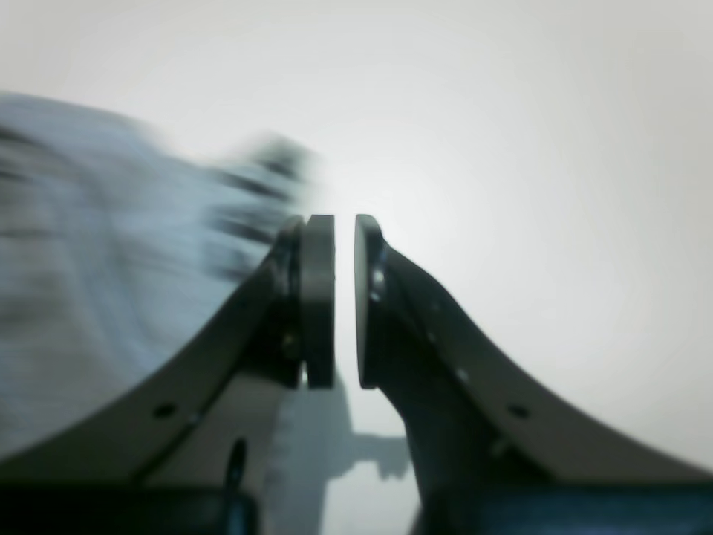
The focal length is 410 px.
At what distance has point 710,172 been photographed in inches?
9.80

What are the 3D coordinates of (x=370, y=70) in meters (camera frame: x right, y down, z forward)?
(0.009, -0.114, 0.235)

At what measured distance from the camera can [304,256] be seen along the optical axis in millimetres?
96

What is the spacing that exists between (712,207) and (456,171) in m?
0.168

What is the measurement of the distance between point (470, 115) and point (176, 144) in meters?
0.168

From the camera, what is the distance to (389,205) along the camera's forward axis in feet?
0.769

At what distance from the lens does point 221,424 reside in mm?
61

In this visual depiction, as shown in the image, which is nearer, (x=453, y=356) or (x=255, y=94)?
(x=453, y=356)

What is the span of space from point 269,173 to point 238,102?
4.3 cm

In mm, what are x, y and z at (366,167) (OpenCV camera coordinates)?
(6, -57, 234)

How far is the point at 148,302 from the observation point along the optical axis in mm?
222

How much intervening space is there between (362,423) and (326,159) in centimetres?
15.1

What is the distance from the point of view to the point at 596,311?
242 mm

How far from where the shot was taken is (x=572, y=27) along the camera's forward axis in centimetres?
24.4

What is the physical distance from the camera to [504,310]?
237 mm

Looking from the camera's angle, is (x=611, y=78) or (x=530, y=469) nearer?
(x=530, y=469)

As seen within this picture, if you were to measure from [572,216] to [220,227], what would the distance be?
0.675 ft

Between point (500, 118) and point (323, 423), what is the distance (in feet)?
0.673

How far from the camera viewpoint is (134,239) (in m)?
0.222

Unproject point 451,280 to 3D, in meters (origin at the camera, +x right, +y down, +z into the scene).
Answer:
(0.055, 0.008, 0.236)
